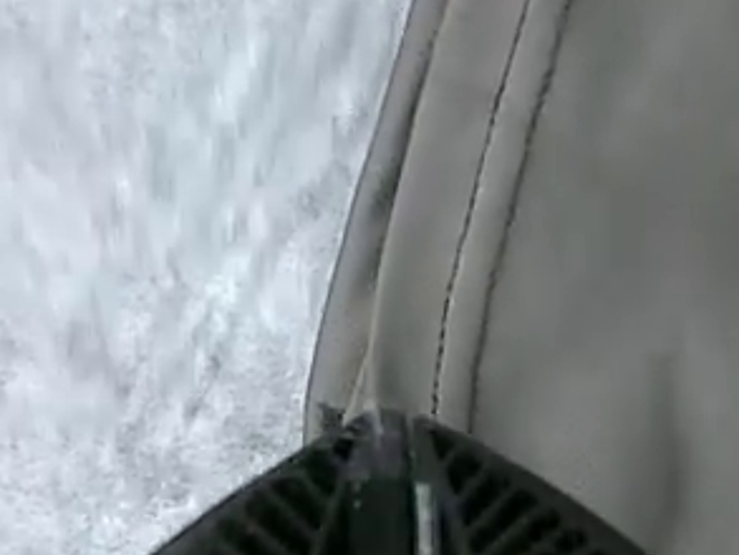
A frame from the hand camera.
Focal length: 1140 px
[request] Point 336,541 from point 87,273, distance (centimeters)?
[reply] ~9.9 centimeters.
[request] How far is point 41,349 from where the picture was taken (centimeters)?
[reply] ~20.3 centimeters.
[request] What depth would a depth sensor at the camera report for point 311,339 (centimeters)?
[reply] ~20.0 centimeters.
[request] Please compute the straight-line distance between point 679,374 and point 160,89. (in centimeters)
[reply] ~9.7 centimeters.
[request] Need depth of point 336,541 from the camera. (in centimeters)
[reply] ~11.4 centimeters.
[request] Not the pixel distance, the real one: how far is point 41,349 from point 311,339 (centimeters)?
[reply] ~4.7 centimeters.
